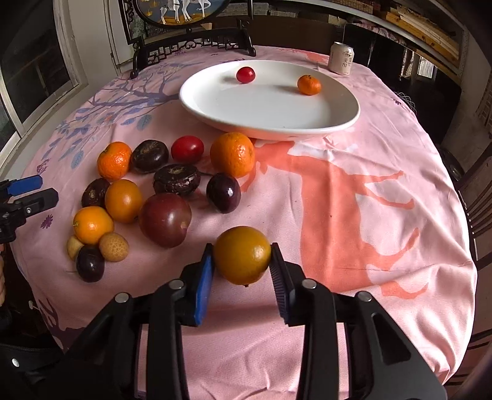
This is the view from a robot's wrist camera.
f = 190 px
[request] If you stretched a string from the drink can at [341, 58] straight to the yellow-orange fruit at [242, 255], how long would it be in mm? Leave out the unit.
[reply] 519
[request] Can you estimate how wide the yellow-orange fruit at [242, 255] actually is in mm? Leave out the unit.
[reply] 34
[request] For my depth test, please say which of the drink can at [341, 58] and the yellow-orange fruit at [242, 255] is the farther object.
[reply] drink can
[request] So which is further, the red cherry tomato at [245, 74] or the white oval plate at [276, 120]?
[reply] red cherry tomato
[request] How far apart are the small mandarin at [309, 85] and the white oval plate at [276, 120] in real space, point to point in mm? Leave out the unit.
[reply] 103
